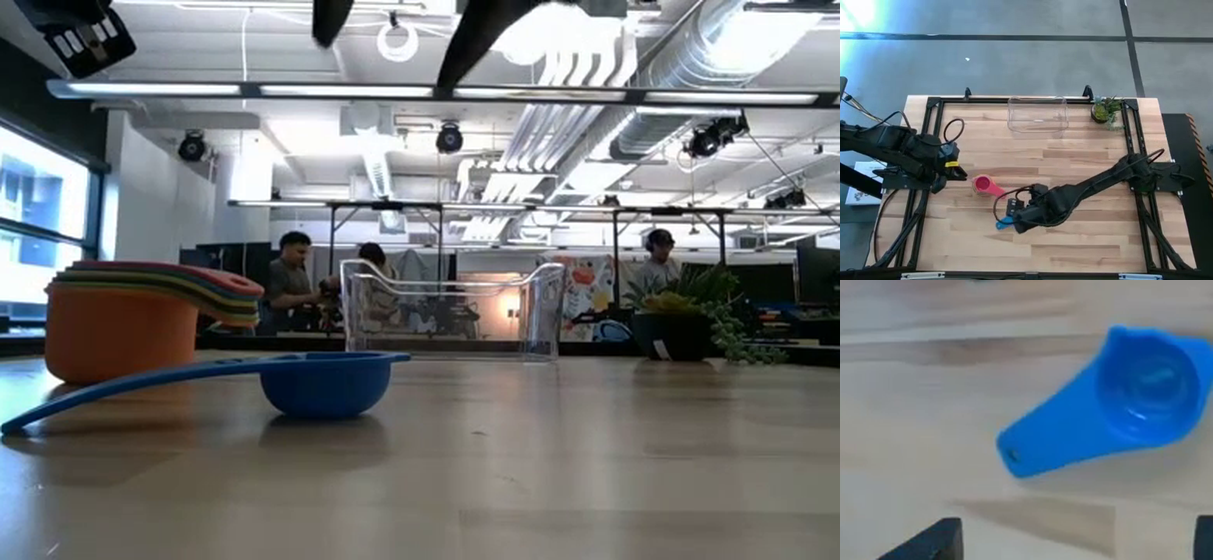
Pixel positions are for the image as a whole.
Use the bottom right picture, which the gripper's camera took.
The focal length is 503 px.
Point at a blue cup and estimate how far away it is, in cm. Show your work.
Position in the image: (1119, 404)
Edges: (1097, 354), (1120, 452)
Apparent span = sqrt((1120 - 1097)^2 + (452 - 354)^2) = 101 px
Actual span ≈ 4.9 cm
Depth = focal length * actual span / apparent span = 503 * 4.9 / 101 = 24.4 cm
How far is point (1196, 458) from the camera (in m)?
0.25
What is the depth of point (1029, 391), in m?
0.28
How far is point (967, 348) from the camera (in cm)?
29.4
